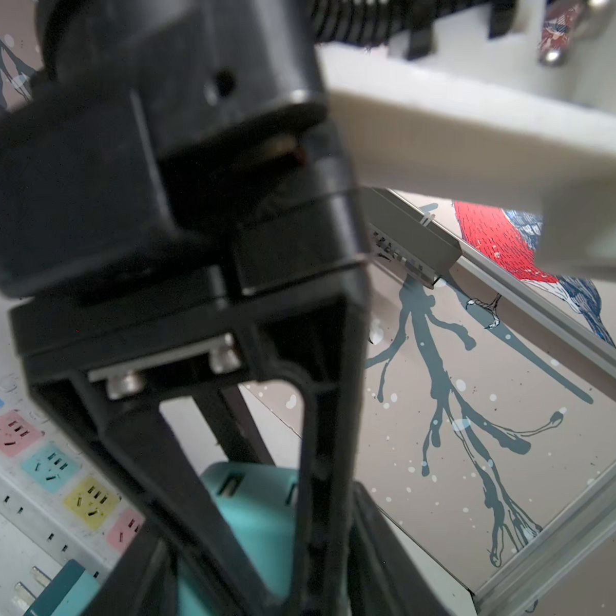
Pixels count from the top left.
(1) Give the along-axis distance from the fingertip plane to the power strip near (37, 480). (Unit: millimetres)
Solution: 119 millimeters
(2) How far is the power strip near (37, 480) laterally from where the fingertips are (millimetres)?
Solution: left by 171 millimeters
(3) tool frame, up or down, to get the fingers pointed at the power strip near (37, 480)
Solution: down
